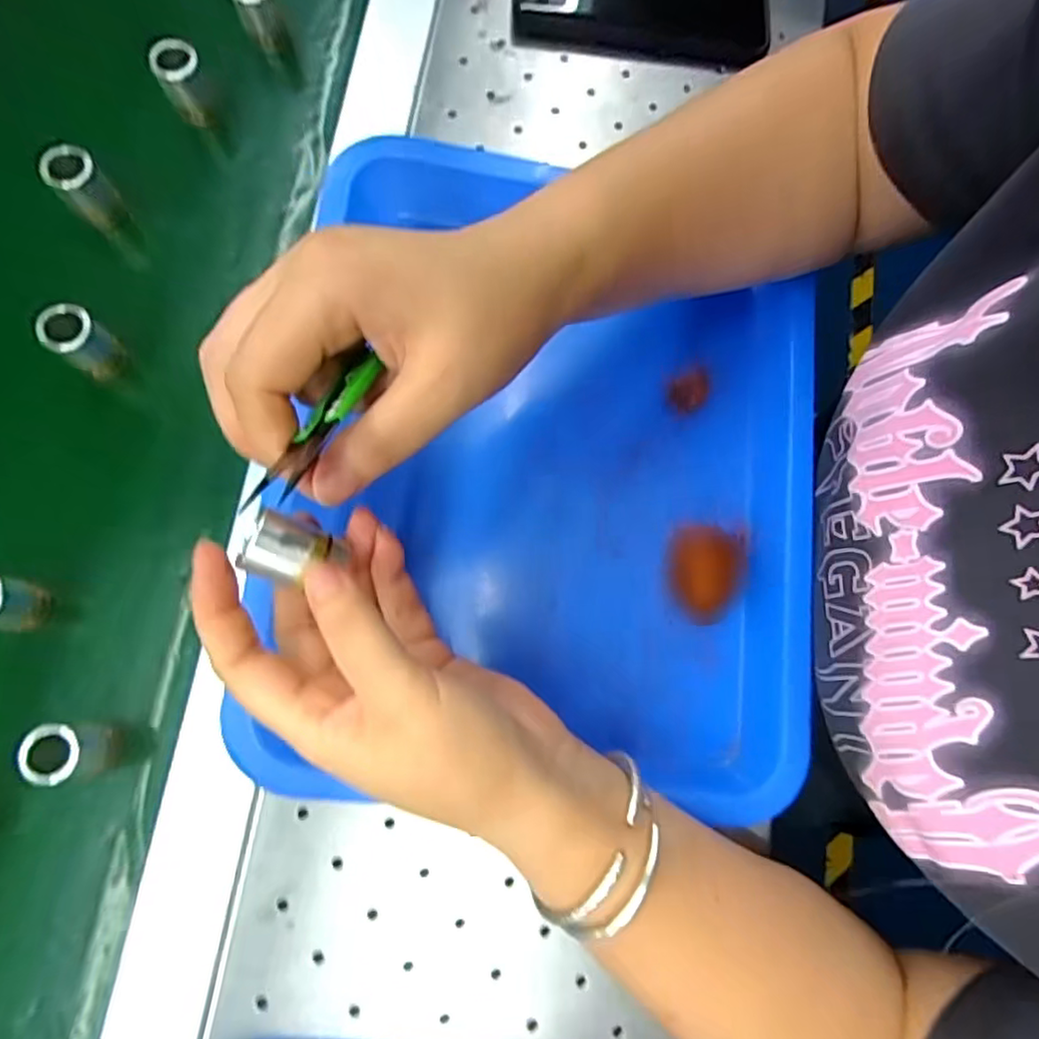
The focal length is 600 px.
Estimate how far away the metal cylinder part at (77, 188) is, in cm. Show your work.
Opposite edges: (46, 148), (125, 223)
Physical size: about 5.7 cm
Size in pixels = sqrt((125 - 46)^2 + (223 - 148)^2) = 109 px
Depth = focal length * physical size / size in pixels = 600 * 5.7 / 109 = 31.4 cm
